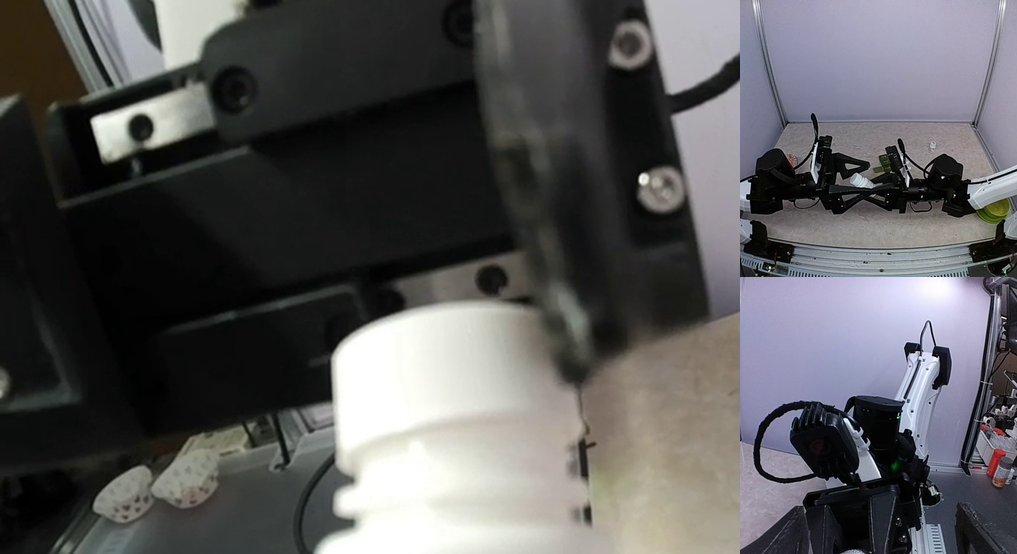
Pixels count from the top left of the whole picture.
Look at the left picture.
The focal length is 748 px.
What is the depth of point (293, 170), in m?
0.12
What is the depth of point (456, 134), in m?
0.12
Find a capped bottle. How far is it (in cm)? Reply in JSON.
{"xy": [463, 453], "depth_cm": 6.9}
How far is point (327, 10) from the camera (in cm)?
11.1
